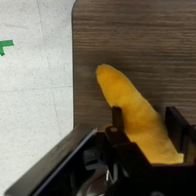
**Question:** Work out how far the carrot plush toy near <123, 89> is from the camera's viewpoint.
**Answer:** 6.0 inches

**Question:** Tell me: pixel <154, 119> or pixel <13, 19>, which is nearer the camera?
**Answer:** pixel <154, 119>

**Question:** pixel <127, 77> or pixel <1, 63> nearer to camera
**Answer:** pixel <127, 77>

**Question:** Camera distance of pixel <177, 151>?
**Answer:** 5.3 inches

